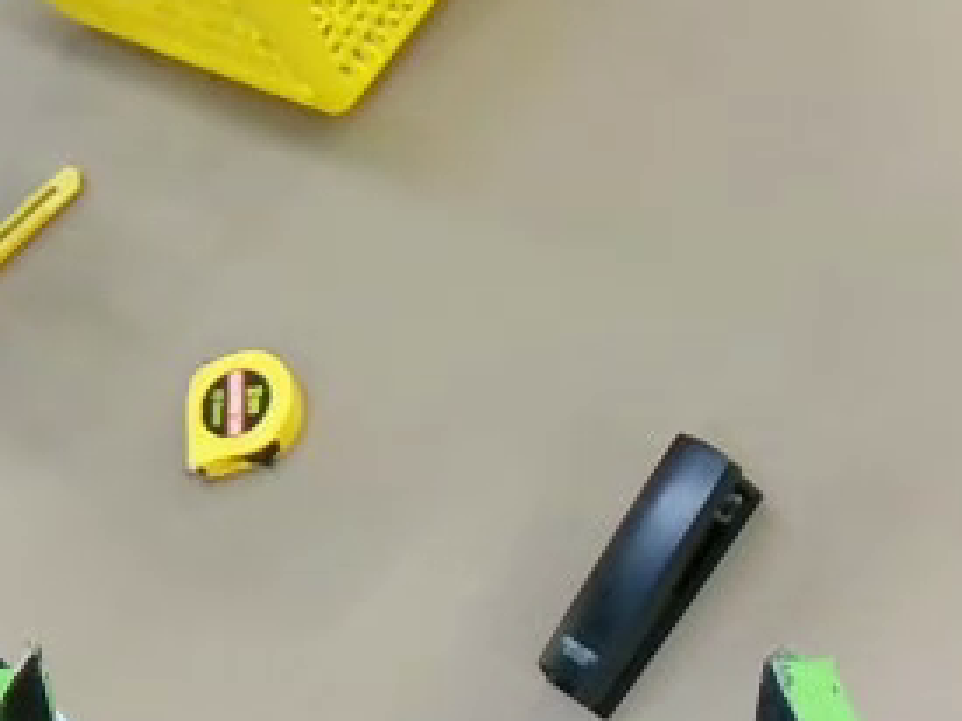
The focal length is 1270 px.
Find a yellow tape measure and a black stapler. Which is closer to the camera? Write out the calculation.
Yellow tape measure: pixel (246, 411), depth ≈ 62.9 cm
Black stapler: pixel (690, 509), depth ≈ 48.9 cm
Comparison: 48.9 < 62.9
Closer: black stapler
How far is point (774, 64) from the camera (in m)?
0.647
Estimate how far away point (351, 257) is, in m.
0.680
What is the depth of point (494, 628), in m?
0.544
